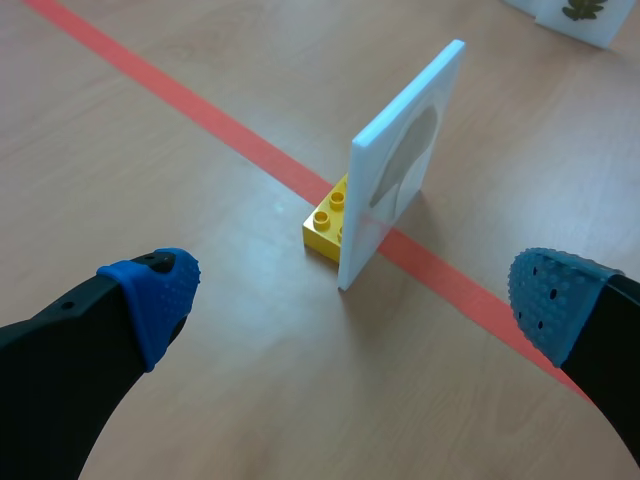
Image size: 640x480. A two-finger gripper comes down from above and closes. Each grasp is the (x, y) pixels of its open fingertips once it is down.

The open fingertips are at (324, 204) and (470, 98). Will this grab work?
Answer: Yes

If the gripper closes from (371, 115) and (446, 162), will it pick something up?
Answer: Yes

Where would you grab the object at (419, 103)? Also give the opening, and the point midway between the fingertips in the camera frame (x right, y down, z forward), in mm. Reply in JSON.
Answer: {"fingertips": [[352, 133], [451, 157]], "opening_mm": 42, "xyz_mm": [33, -43, 165]}

